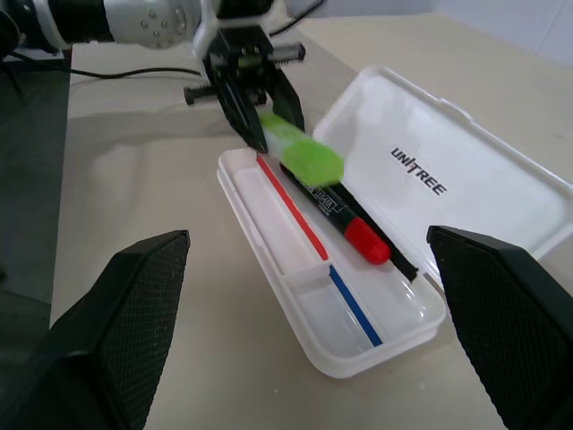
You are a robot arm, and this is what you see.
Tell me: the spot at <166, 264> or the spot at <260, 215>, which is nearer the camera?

The spot at <166, 264> is nearer the lens.

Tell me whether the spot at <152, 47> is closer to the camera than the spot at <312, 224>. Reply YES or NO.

NO.

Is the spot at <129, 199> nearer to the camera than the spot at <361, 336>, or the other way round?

The spot at <361, 336> is closer.

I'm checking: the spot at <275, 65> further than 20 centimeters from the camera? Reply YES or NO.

YES.

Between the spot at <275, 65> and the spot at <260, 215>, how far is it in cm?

Somewhere around 13.2 centimeters.

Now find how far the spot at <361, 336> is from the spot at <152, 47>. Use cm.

I'd say 31.0 centimeters.

